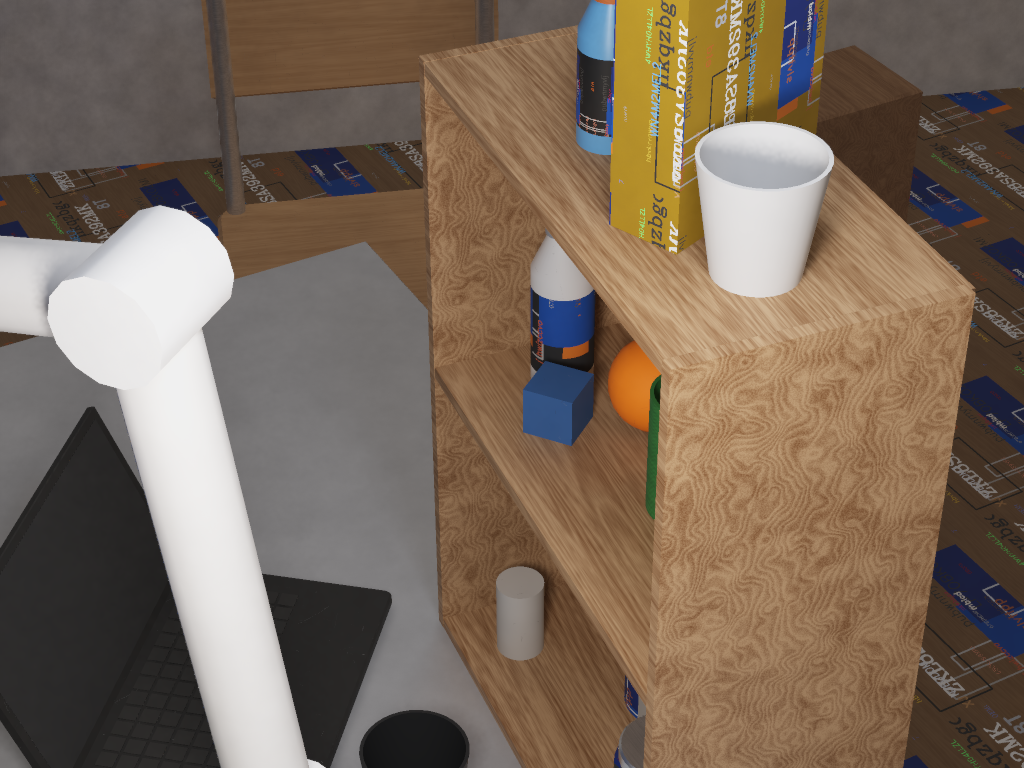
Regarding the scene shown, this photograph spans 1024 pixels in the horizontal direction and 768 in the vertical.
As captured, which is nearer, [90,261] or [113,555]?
[90,261]

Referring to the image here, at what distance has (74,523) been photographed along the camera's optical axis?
185.3cm

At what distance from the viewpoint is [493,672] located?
6.191ft

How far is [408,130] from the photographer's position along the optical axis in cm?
418.1

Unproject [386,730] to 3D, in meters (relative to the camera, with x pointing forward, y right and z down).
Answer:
(1.713, -0.104, 0.286)

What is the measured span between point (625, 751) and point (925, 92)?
9.582 ft

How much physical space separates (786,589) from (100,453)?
0.748 meters

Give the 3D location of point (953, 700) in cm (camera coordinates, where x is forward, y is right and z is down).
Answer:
(291.7, 62.1, 44.5)

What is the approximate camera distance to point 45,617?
1.787 metres

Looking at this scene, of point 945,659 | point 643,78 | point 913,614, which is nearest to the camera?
point 643,78

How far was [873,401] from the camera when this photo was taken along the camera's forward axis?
1.359 metres

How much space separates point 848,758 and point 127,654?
27.02 inches

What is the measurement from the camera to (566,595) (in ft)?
6.463

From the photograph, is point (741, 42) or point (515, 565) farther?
point (515, 565)

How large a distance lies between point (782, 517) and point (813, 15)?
33.7cm

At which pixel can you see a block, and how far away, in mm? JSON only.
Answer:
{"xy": [558, 403], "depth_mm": 1665}

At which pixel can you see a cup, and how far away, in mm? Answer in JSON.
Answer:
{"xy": [756, 220], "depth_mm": 1292}

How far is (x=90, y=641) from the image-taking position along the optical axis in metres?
1.841

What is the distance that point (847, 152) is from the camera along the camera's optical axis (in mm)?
3096
